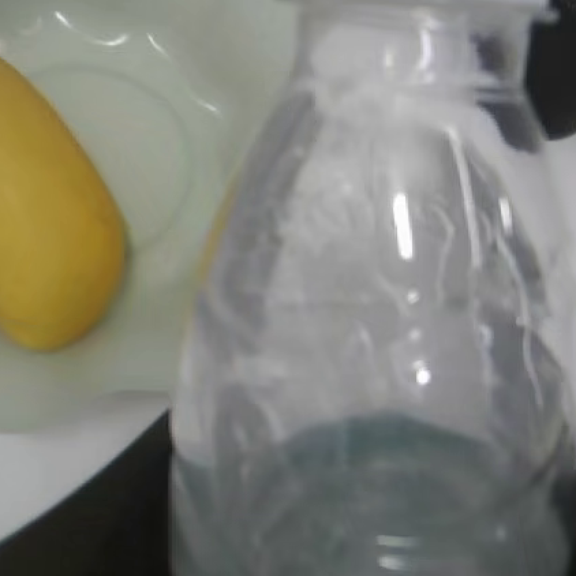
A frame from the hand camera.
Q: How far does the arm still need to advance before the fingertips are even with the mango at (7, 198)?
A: 0.126 metres
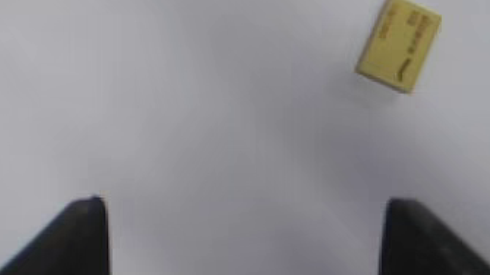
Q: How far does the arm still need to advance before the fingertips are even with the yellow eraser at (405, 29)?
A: 0.157 metres
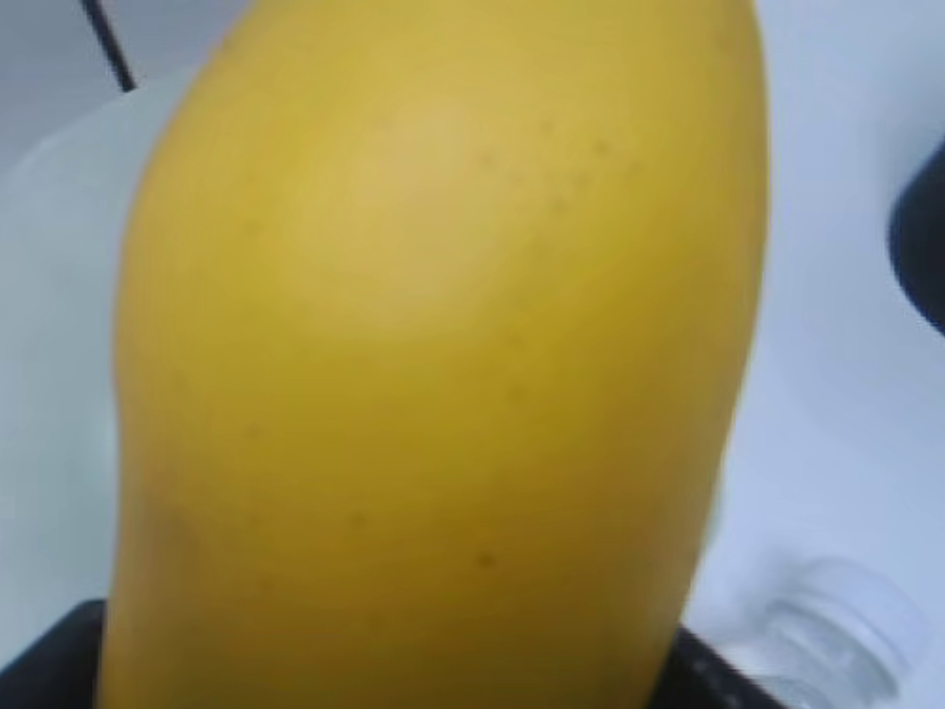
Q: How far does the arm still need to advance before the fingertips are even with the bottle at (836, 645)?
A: 0.083 metres
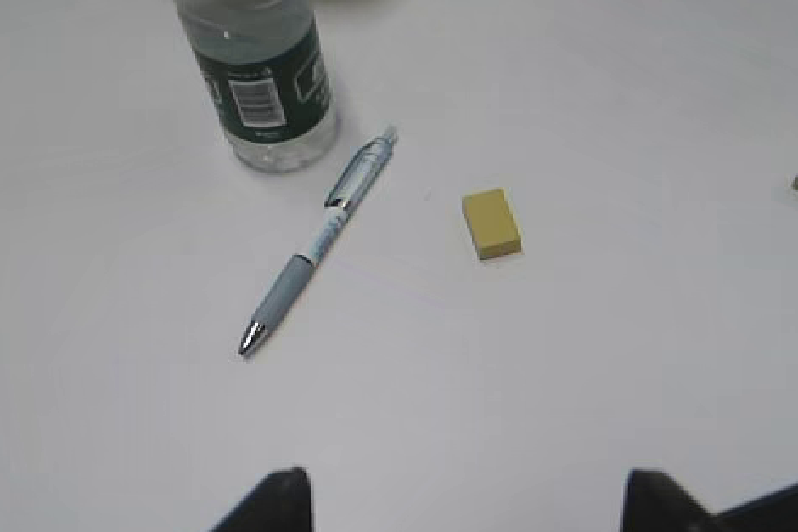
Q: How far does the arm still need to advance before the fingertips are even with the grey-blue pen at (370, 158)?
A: 0.333 metres
